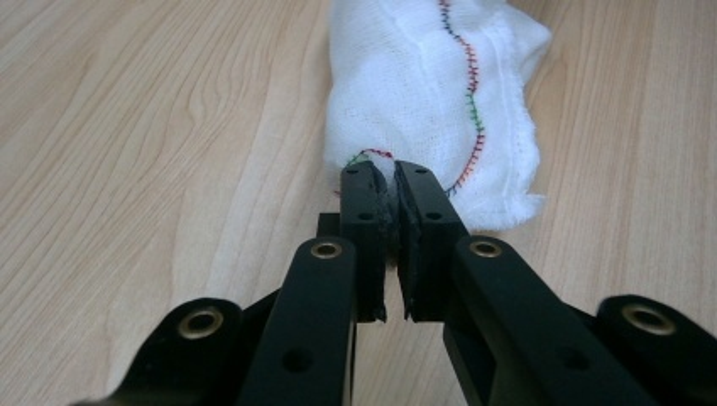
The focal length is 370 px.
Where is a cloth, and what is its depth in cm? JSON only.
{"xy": [433, 58], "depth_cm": 11.7}
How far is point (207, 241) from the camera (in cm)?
14.9
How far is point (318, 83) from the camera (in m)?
0.18
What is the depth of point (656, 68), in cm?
17.5
